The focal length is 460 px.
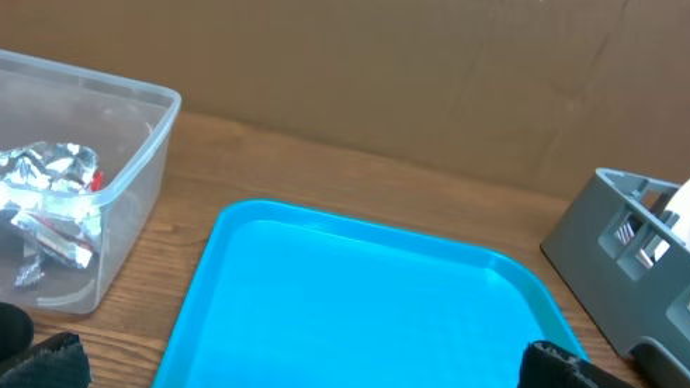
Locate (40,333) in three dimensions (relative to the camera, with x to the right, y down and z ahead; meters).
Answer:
(-0.183, 0.084, 0.258)

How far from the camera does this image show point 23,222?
0.23 metres

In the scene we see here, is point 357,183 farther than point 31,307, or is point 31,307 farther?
point 357,183

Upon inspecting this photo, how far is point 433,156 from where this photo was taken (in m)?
0.65

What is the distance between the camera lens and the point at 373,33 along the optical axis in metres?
0.56

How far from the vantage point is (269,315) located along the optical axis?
32.2 centimetres

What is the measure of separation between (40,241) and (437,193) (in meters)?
0.45

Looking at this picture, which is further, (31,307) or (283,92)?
(283,92)

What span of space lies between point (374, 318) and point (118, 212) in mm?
199

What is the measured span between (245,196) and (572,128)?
1.478ft

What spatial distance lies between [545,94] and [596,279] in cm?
26.3

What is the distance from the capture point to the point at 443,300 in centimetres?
39.4

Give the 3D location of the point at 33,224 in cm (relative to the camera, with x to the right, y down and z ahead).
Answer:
(-16.8, 1.6, 23.1)

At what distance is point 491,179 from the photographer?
0.67m

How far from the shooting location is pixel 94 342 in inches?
10.40

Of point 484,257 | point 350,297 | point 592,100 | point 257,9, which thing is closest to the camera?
point 350,297

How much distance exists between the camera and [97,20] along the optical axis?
535 millimetres

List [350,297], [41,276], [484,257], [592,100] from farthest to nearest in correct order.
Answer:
[592,100] > [484,257] > [350,297] > [41,276]

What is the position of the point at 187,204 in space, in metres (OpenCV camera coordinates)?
(-0.146, 0.010, 0.412)

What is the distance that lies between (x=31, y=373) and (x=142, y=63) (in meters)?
0.57

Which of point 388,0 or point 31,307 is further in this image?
point 388,0

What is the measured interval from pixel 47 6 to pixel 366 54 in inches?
15.55

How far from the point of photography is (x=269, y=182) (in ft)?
1.60
